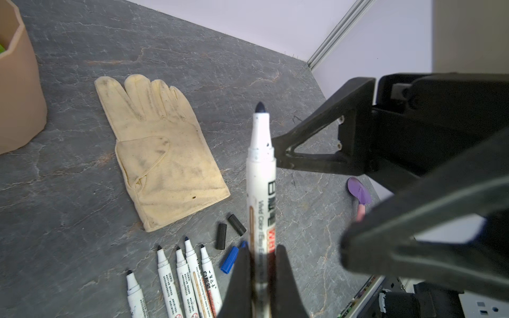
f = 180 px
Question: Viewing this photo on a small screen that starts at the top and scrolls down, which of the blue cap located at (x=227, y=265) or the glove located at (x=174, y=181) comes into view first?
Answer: The glove.

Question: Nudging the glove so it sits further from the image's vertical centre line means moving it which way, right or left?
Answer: Left.

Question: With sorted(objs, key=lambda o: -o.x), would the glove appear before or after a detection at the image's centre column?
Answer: After.

